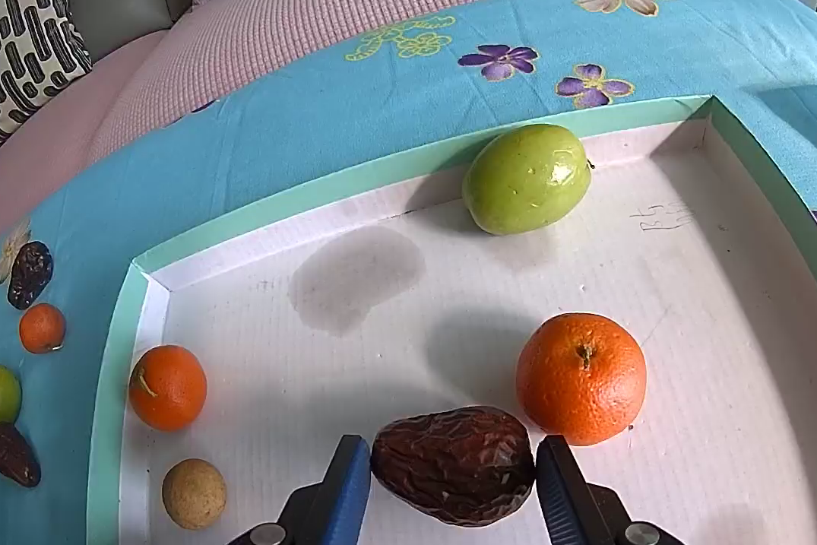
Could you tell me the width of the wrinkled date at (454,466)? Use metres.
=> around 0.042 metres
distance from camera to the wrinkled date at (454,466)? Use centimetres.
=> around 11.6 centimetres
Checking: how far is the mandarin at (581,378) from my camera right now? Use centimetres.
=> around 12.0 centimetres
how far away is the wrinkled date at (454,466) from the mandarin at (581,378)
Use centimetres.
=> around 4.1 centimetres
